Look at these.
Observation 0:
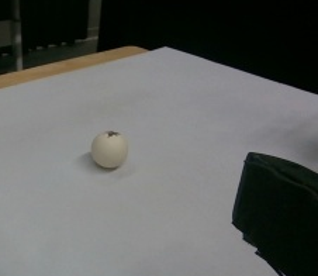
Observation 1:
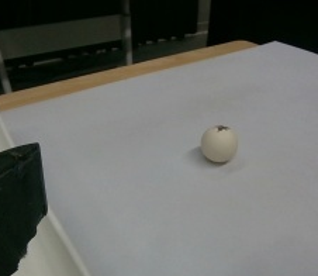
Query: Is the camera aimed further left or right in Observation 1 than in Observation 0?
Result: Left.
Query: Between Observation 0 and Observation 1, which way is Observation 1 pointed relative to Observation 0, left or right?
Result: Left.
